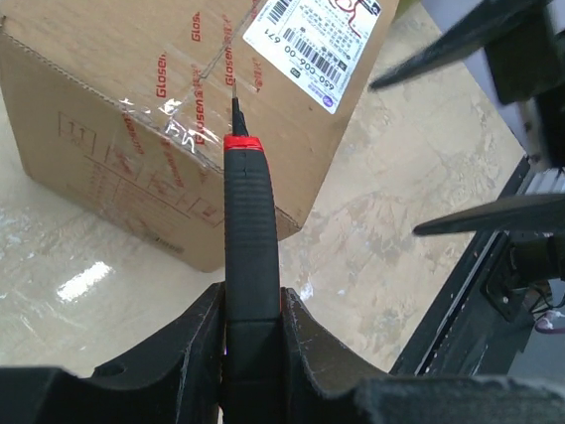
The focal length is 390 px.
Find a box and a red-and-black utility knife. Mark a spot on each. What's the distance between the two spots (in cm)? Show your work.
Box: pixel (116, 75), depth ~ 19.1 cm
Red-and-black utility knife: pixel (253, 389), depth ~ 10.5 cm
Gap in the image plane ~ 14.0 cm
Depth gap = 19.1 - 10.5 = 8.6 cm
Total distance = sqrt(gap in the image plane**2 + depth gap**2) = sqrt(14.0**2 + 8.6**2) = 16.4 cm
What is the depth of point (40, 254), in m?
0.320
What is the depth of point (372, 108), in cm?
55.6
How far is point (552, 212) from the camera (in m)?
0.191
